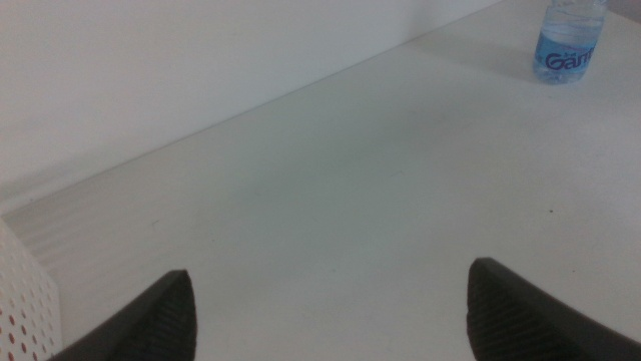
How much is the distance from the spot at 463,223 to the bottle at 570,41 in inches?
Estimated: 10.0 in.

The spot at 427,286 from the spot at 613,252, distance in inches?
Estimated: 6.9 in.

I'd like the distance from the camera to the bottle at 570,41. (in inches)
I'd estimate 20.7 in.

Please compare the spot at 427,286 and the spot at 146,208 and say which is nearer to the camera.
The spot at 427,286 is nearer the lens.

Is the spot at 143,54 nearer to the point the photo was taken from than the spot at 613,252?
No

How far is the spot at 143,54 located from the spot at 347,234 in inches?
approx 11.9 in

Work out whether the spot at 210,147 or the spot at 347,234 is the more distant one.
the spot at 210,147

